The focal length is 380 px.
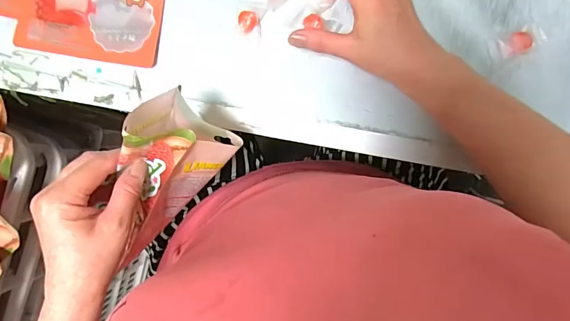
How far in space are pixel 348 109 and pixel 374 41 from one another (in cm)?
8.5

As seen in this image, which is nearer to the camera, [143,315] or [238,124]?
[143,315]

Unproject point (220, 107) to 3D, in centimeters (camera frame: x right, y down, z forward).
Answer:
(-7.1, -5.8, 40.7)

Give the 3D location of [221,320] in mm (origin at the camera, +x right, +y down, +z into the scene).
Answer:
(-34, 86, 199)

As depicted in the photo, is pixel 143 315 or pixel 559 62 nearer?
pixel 143 315

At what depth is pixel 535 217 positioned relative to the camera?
0.298m

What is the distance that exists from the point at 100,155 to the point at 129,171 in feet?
0.088

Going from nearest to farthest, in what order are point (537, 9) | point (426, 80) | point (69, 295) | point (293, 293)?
point (293, 293) → point (69, 295) → point (426, 80) → point (537, 9)

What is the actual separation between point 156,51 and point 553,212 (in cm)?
39.3

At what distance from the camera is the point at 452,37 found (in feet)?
1.281

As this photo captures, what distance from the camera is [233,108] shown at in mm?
408

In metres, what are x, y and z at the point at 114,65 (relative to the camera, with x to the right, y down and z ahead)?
(-0.188, -0.104, 0.407)

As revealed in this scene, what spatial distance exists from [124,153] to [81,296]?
115 millimetres

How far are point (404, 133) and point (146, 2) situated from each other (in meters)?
0.311

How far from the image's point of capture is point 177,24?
1.321ft

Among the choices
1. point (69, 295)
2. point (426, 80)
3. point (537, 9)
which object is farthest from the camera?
point (537, 9)

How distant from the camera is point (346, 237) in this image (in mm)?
227

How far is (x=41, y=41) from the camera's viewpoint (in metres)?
0.400

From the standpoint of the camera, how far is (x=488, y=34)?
1.270 ft

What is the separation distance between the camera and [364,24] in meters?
0.335

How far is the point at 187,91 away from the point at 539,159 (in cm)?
33.0

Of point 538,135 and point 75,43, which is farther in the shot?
point 75,43

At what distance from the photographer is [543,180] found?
0.290 metres
